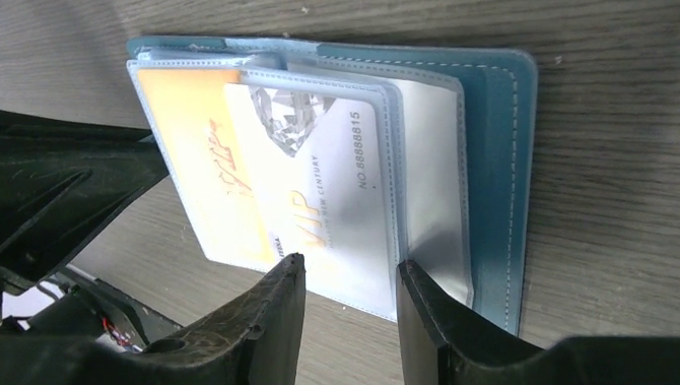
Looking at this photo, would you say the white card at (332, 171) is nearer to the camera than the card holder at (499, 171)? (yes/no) No
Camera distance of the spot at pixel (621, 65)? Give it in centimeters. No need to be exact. 9 centimeters
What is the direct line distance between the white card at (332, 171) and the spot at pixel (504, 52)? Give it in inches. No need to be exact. 2 inches
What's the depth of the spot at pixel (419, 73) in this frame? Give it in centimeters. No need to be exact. 11 centimeters
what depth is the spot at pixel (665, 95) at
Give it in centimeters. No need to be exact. 8 centimeters
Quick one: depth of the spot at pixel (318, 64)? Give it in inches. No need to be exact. 5 inches
